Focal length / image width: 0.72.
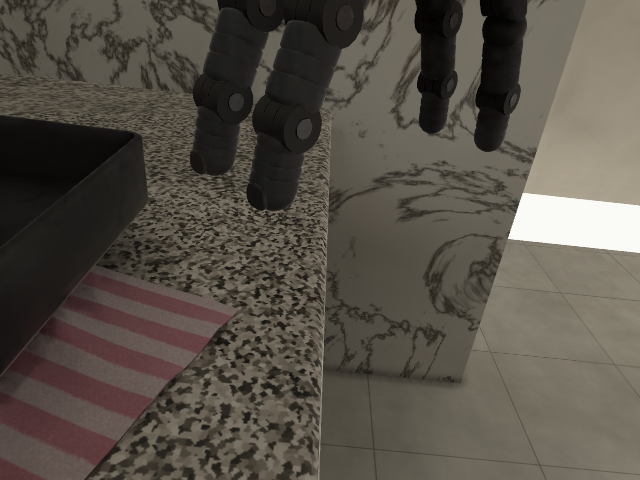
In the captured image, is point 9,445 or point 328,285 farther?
point 328,285

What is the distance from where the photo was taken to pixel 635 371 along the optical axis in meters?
1.643

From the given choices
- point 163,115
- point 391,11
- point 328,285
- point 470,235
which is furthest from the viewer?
point 328,285

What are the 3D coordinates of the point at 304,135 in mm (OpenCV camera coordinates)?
(-5, -33, 146)

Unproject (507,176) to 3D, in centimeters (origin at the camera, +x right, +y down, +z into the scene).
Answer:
(47.1, -16.0, 117.5)

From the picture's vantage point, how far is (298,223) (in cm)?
49.6

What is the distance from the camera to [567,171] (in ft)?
10.154

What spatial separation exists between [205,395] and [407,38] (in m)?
0.964

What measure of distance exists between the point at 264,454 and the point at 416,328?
1210 mm

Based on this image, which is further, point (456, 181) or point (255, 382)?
point (456, 181)

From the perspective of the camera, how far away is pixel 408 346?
143.8 centimetres

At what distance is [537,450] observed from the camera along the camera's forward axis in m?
1.300

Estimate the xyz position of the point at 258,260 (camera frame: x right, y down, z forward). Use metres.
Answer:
(-0.055, 0.018, 0.421)

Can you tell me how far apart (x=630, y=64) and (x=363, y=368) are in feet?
8.485

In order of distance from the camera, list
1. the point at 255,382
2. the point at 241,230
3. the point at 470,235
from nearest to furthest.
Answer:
the point at 255,382
the point at 241,230
the point at 470,235

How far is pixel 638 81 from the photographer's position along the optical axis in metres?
2.821

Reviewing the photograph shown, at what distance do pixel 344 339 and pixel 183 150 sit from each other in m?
0.921

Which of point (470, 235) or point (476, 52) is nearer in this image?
point (476, 52)

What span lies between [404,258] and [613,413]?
0.851 m

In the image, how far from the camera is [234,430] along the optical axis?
0.849ft

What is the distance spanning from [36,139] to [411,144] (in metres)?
0.893

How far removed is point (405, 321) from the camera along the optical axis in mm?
1394

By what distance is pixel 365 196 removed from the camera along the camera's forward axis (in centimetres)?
121.1
